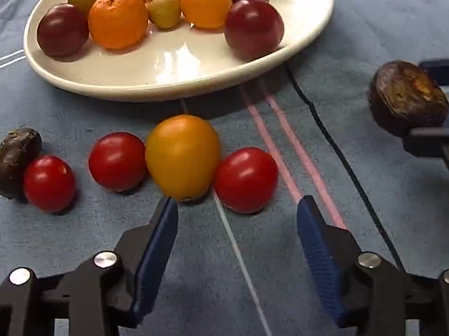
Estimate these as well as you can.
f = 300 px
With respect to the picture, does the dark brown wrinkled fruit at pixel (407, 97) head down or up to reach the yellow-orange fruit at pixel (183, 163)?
down
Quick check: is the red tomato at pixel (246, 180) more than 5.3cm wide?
no
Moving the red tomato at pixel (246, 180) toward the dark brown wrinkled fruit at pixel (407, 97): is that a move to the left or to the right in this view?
right
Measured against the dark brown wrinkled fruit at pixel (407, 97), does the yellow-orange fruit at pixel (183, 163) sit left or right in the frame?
left
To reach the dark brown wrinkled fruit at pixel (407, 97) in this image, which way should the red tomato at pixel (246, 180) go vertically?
up
